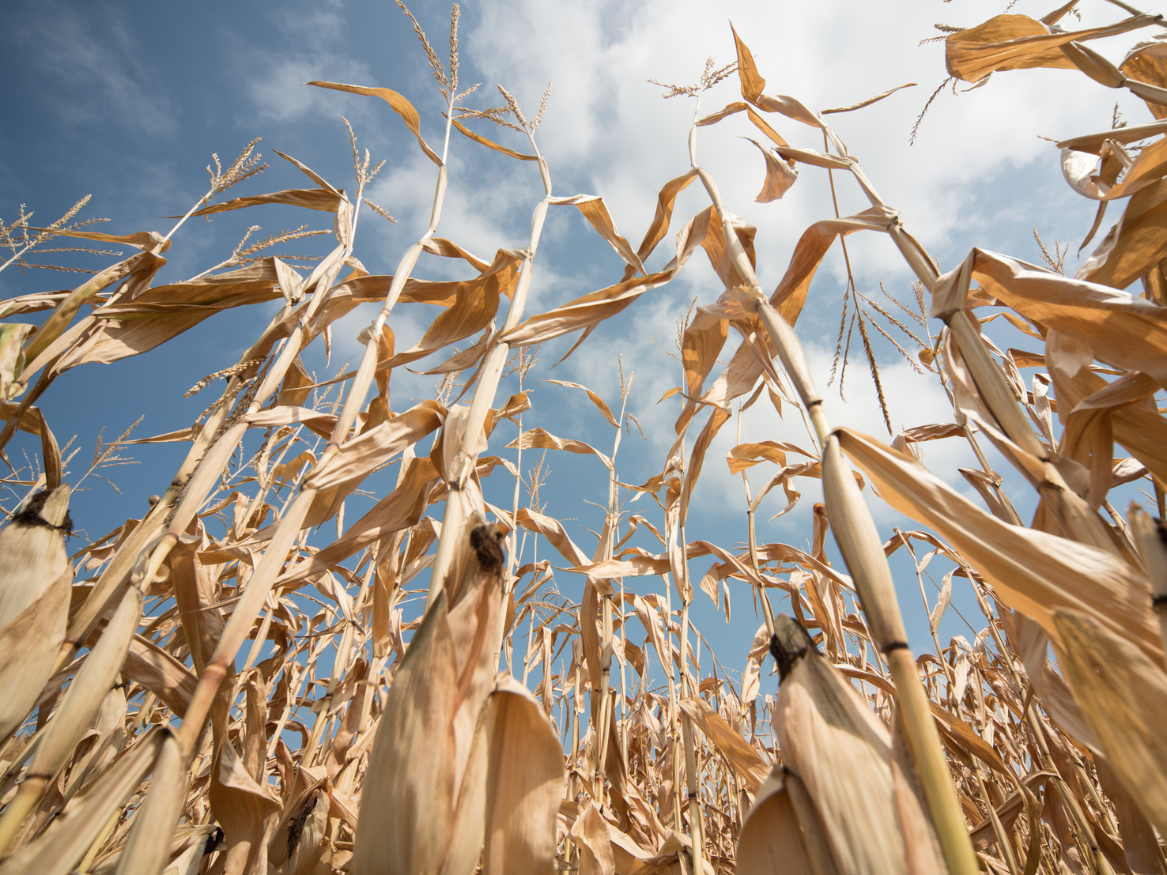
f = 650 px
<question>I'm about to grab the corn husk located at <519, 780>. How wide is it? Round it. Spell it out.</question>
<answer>five centimetres</answer>
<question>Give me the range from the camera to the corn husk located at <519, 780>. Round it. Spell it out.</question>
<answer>forty-five centimetres</answer>
